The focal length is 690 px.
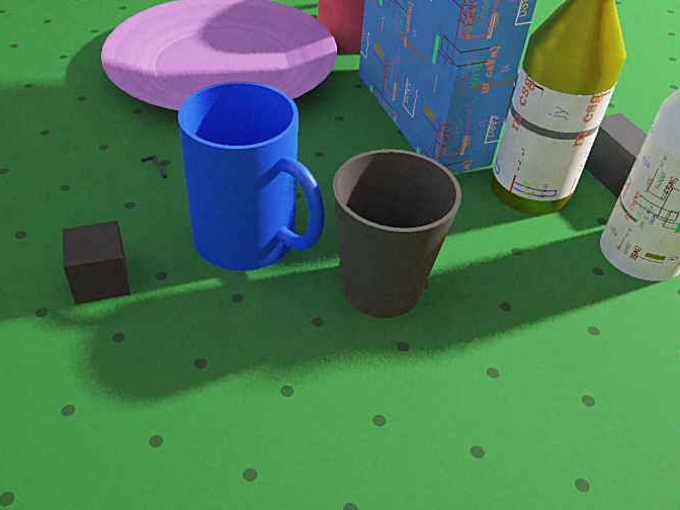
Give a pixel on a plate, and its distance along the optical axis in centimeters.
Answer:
(217, 49), 71.7 centimeters

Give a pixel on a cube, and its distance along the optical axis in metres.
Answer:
[95,262], 0.448 metres

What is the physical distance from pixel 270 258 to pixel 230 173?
8.7 cm

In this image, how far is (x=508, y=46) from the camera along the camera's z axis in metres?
0.52

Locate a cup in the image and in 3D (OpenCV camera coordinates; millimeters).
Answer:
(393, 200), at (37, -38, 482)

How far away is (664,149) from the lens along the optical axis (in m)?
0.46

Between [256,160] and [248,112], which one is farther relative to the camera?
[248,112]

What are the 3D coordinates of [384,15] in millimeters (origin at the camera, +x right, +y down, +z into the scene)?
(39, -213, 617)

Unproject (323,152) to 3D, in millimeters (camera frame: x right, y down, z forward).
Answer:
(-15, -90, 608)

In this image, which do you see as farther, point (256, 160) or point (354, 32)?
point (354, 32)

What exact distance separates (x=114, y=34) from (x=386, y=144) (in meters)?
0.31

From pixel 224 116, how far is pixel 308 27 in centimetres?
28.3

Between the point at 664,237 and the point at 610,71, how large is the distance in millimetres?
120

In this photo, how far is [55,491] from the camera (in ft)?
1.23

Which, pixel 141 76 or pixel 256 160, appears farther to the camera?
pixel 141 76

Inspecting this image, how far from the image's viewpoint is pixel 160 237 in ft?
1.71

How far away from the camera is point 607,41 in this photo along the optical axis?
471 mm

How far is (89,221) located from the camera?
1.733 feet

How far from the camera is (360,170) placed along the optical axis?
45.9 cm

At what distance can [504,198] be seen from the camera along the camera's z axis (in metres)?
0.57
